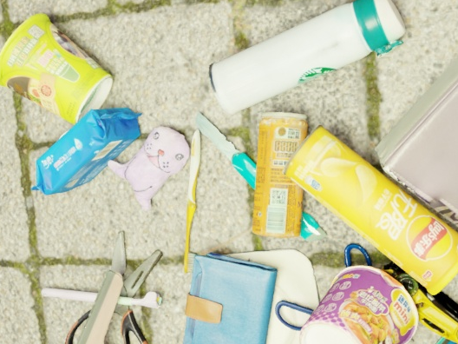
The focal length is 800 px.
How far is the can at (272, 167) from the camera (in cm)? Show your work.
Edges: (283, 112), (275, 237)
Physical size across the line of sight: about 14.9 cm
Size in pixels = sqrt((283 - 275)^2 + (237 - 112)^2) = 125 px
Distance from the camera = focal length * physical size / size in pixels = 800 * 14.9 / 125 = 95.4 cm
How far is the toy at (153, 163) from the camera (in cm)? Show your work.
Edges: (129, 184), (184, 137)
Physical size across the line of sight: about 9.4 cm
Size in pixels = sqrt((184 - 129)^2 + (184 - 137)^2) = 72 px
Distance from the camera = focal length * physical size / size in pixels = 800 * 9.4 / 72 = 104.4 cm
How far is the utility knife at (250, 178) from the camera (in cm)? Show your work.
Edges: (195, 115), (318, 237)
Physical size across the line of sight: about 21.5 cm
Size in pixels = sqrt((318 - 195)^2 + (237 - 115)^2) = 173 px
Distance from the camera = focal length * physical size / size in pixels = 800 * 21.5 / 173 = 99.4 cm
